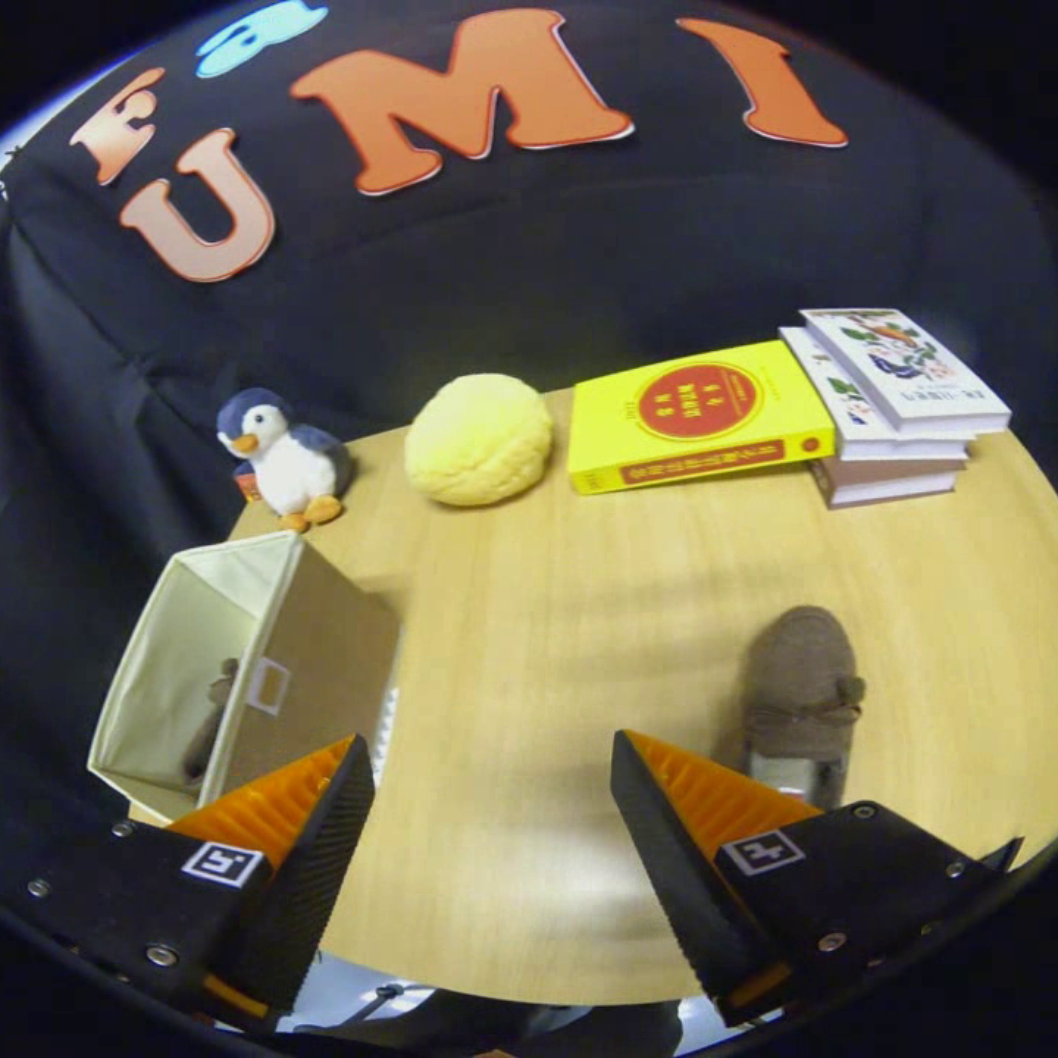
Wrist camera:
Question: 30 centimetres wide hole, the round yellow plush at (x=478, y=443) pass or not
Options: No | Yes
Answer: Yes

Question: Find the depth of the yellow book at (x=713, y=413).
Options: 22 centimetres | 42 centimetres
Answer: 42 centimetres

Question: Quick check: how far is the small penguin plush at (x=294, y=453) from the round yellow plush at (x=478, y=443)?
Options: 40 centimetres | 27 centimetres
Answer: 27 centimetres

Question: Tell me the distance between the camera and the storage box at (x=307, y=637).
Options: 141 centimetres | 290 centimetres | 33 centimetres | 68 centimetres
Answer: 33 centimetres

